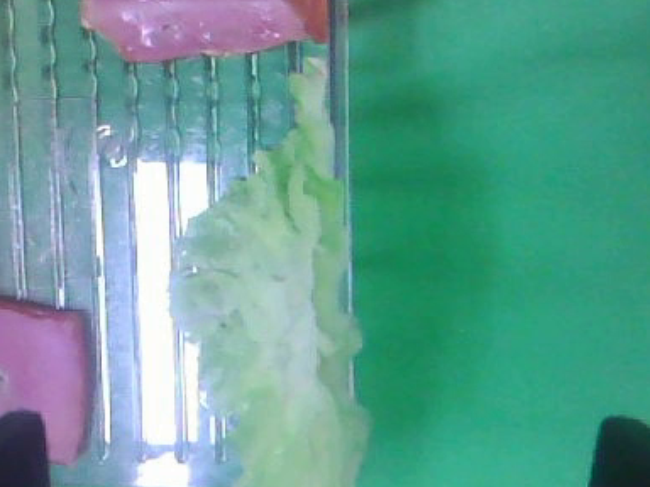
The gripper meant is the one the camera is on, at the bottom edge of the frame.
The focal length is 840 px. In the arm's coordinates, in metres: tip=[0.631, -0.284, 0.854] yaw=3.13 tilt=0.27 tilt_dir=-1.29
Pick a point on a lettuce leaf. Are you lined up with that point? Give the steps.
Lettuce leaf: pixel (259, 271)
Going straight down, the gripper lands at: (342, 337)
Offset right in the picture ~ -0.022 m
Offset up in the picture ~ 0.016 m
Picture right, in the arm's axes = (cos(yaw), sin(yaw)) = (cos(3.13), sin(3.13)) = (-1.000, 0.012)
Picture up, in the arm's axes = (-sin(yaw), cos(yaw)) = (-0.012, -1.000)
Move = offset right * picture right + offset up * picture up = -0.022 * (-1.000, 0.012) + 0.016 * (-0.012, -1.000) = (0.022, -0.016) m
New position = tip + move = (0.631, -0.284) + (0.022, -0.016) = (0.653, -0.300) m
Length of the move = sqrt(0.022**2 + (-0.016)**2) = 0.027 m
Lined up (within 0.02 m)? 0.027 >= 0.02, so no
